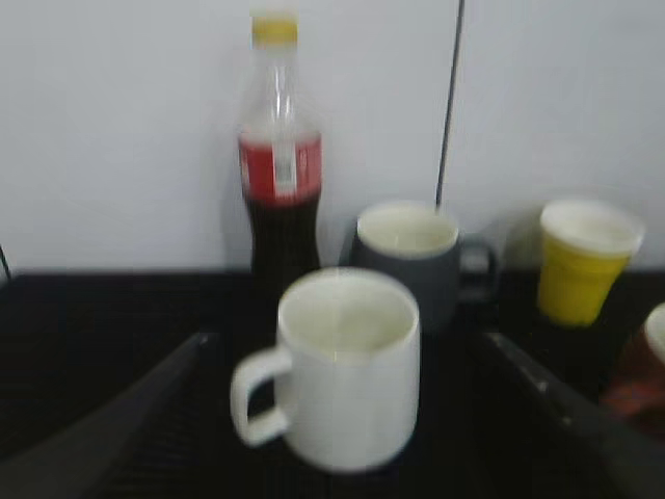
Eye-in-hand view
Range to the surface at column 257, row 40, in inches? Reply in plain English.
Measured from the camera, the surface at column 257, row 40 is 13 in away.
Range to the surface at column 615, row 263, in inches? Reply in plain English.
Measured from the camera, the surface at column 615, row 263 is 15 in away.
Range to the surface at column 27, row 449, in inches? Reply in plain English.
Measured from the camera, the surface at column 27, row 449 is 12 in away.
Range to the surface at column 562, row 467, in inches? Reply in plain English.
Measured from the camera, the surface at column 562, row 467 is 3 in away.
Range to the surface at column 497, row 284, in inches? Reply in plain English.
Measured from the camera, the surface at column 497, row 284 is 16 in away.
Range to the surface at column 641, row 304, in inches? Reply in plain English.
Measured from the camera, the surface at column 641, row 304 is 17 in away.
